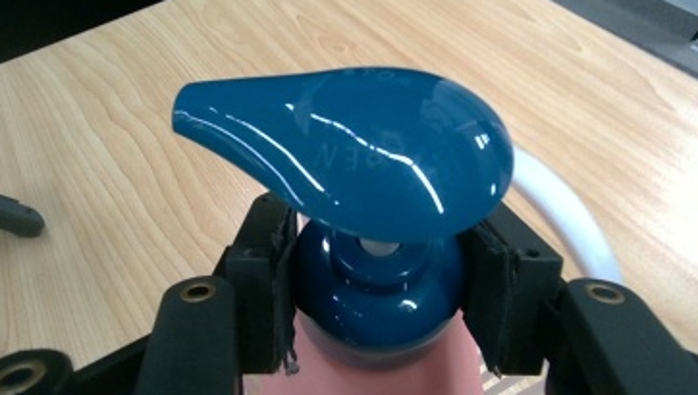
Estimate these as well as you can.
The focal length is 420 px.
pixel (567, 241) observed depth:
109 millimeters
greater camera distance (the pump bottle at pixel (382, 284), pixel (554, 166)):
pixel (554, 166)
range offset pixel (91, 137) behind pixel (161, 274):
59 millimeters
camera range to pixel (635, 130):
308 millimeters
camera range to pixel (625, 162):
292 millimeters
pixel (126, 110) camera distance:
321 millimeters
